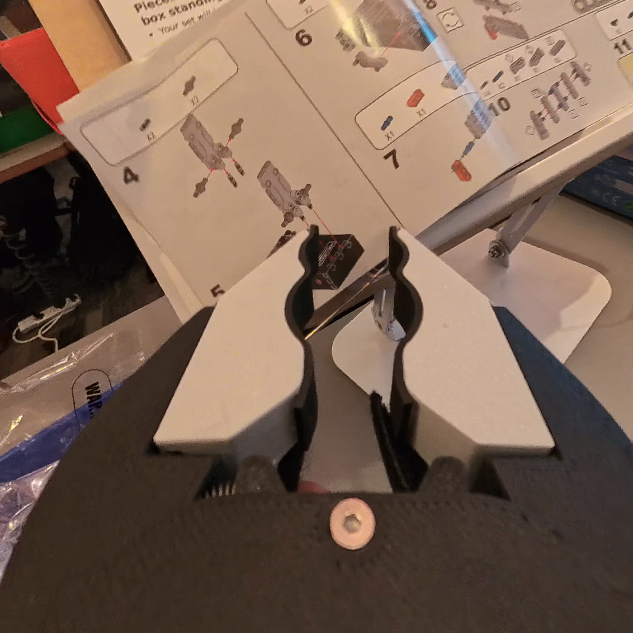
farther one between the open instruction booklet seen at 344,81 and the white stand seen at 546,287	white stand
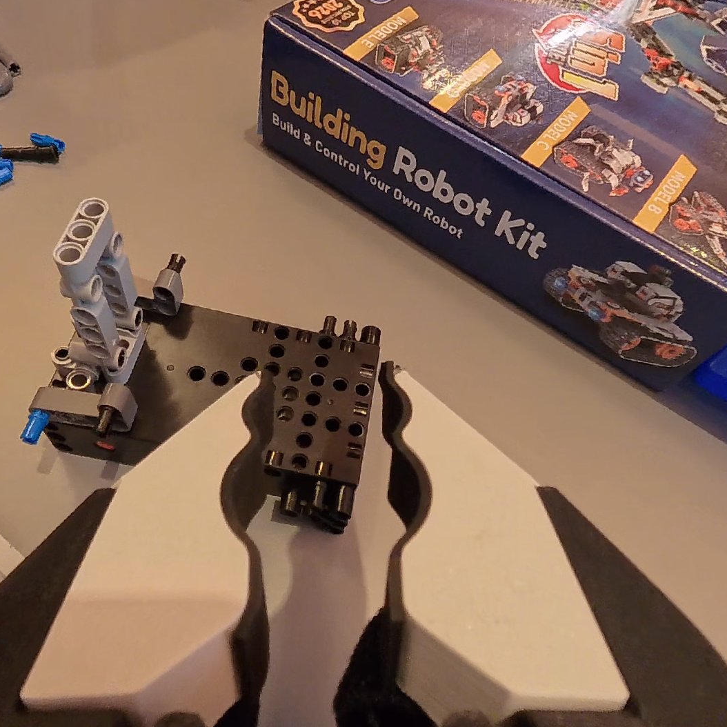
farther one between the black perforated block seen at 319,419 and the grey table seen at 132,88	grey table
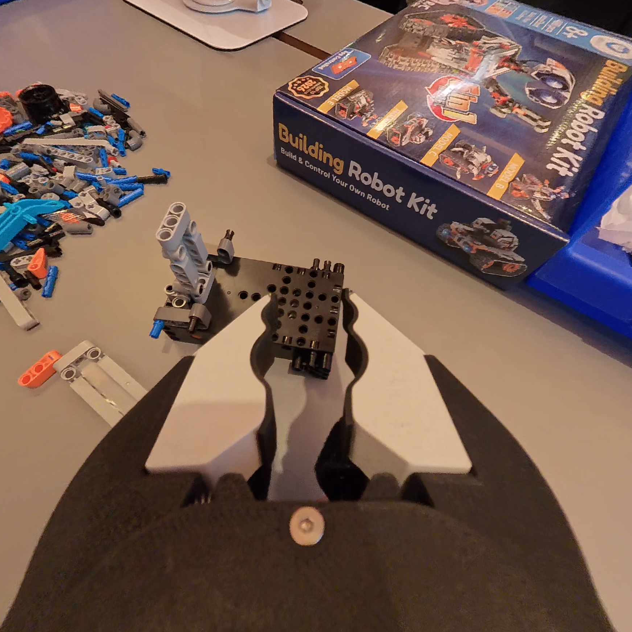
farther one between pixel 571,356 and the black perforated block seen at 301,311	pixel 571,356
